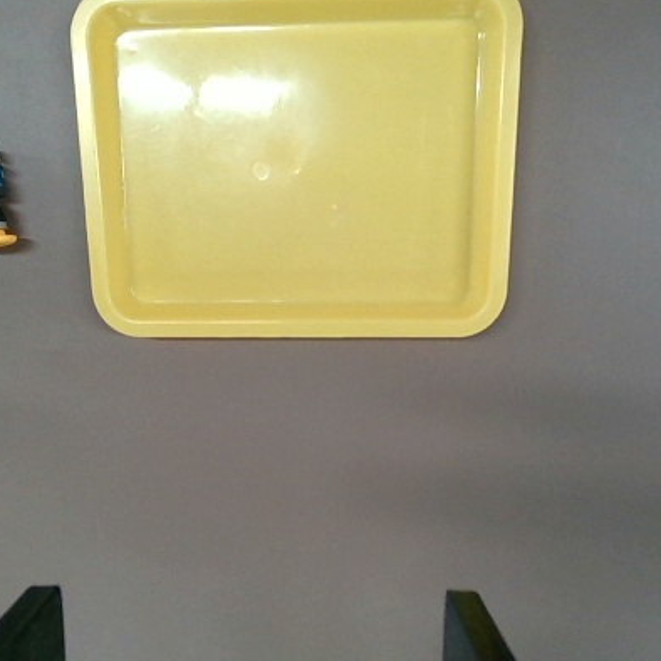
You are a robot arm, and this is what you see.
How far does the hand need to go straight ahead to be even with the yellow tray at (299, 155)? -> 38.3 centimeters
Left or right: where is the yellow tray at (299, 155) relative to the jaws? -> right
